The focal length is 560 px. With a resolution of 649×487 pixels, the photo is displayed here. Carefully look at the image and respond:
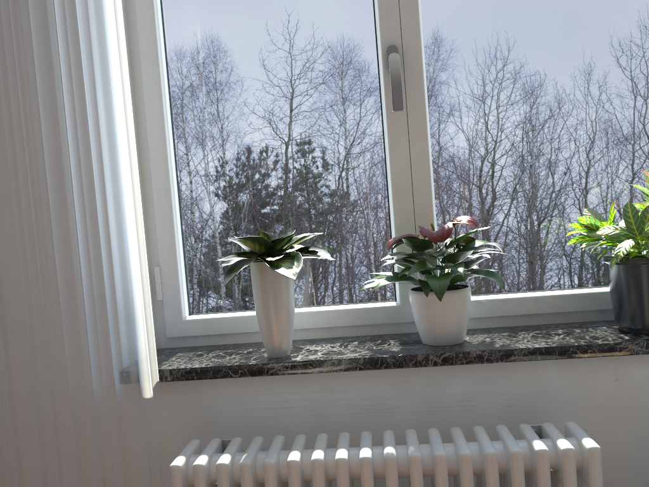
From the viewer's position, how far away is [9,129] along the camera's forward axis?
4.24ft

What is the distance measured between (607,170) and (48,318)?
1469 mm

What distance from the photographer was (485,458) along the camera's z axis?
1.11 meters

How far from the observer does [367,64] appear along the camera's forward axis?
1553 millimetres

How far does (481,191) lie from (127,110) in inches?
36.8

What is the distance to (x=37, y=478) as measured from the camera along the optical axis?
4.45 ft

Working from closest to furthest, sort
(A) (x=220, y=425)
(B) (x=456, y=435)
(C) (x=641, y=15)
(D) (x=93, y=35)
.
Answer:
(B) (x=456, y=435)
(D) (x=93, y=35)
(A) (x=220, y=425)
(C) (x=641, y=15)

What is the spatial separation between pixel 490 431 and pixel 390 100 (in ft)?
2.88

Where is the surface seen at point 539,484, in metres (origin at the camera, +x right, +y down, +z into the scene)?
(0.42, 0.45, 1.10)

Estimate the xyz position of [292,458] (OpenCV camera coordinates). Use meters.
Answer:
(-0.07, 0.42, 1.15)

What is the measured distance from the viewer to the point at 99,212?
1286 millimetres

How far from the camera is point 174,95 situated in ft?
5.26

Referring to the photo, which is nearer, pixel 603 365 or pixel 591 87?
pixel 603 365

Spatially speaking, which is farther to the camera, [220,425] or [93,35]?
[220,425]

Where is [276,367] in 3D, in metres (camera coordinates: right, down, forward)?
(-0.11, 0.27, 1.32)

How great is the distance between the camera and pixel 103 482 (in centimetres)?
132

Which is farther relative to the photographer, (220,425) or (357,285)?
(357,285)

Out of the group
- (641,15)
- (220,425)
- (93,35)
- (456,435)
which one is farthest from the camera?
(641,15)

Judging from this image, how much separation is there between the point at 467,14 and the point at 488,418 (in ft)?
3.46

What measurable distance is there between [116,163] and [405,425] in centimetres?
92

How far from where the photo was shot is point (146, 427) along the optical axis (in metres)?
1.31

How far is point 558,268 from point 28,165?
1.37 m

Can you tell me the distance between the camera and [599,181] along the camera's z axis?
1.52m
